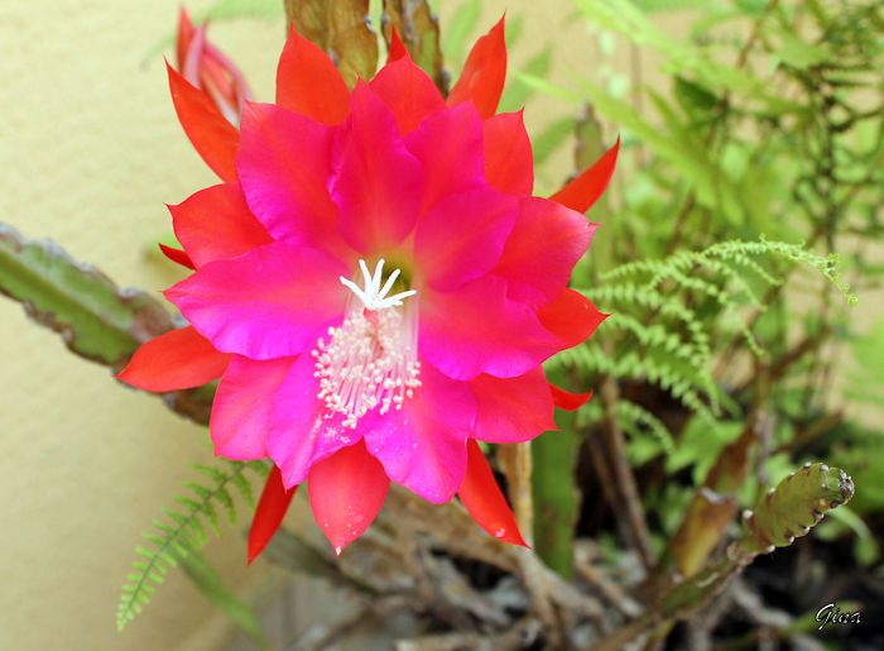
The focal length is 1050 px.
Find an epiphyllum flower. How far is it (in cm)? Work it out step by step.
Position in the image: (374, 286)
Edges: (351, 540), (397, 39)
Size in pixels = √((397 - 351)² + (540 - 39)²) = 503 px
Actual size ≈ 15.5 cm
Distance from the camera = focal length × actual size / size in pixels = 1050 × 15.5 / 503 = 32.4 cm
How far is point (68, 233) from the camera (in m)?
0.501
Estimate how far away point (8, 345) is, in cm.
47.9
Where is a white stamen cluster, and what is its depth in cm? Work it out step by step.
Position in the image: (369, 354)
Edges: (351, 427), (383, 261)
Size in pixels = √((383 - 351)² + (427 - 261)²) = 169 px
Actual size ≈ 5.6 cm
Distance from the camera = focal length × actual size / size in pixels = 1050 × 5.6 / 169 = 34.8 cm
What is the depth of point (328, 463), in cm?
33.2
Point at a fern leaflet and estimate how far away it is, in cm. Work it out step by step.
Position in the image: (185, 530)
Edges: (116, 625), (245, 462)
Size in pixels = √((245 - 116)² + (625 - 462)²) = 208 px
Actual size ≈ 7.4 cm
Distance from the camera = focal length × actual size / size in pixels = 1050 × 7.4 / 208 = 37.4 cm
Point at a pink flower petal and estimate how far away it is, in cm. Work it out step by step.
Position in the image: (264, 300)
Edges: (179, 309), (346, 291)
Size in pixels = √((346 - 179)² + (309 - 291)²) = 168 px
Actual size ≈ 5.2 cm
Distance from the camera = focal length × actual size / size in pixels = 1050 × 5.2 / 168 = 32.5 cm
